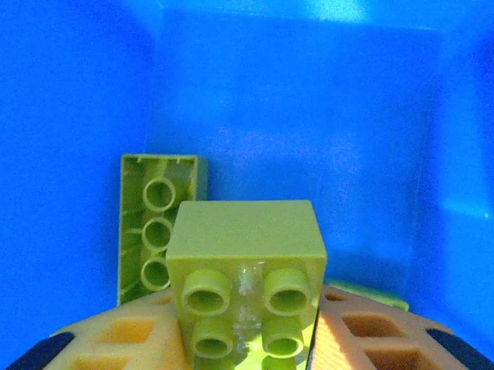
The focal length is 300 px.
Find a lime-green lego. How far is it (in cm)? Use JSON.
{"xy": [245, 261], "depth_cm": 6.0}
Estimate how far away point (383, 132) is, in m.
0.132
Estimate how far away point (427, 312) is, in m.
0.116
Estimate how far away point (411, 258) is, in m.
0.130
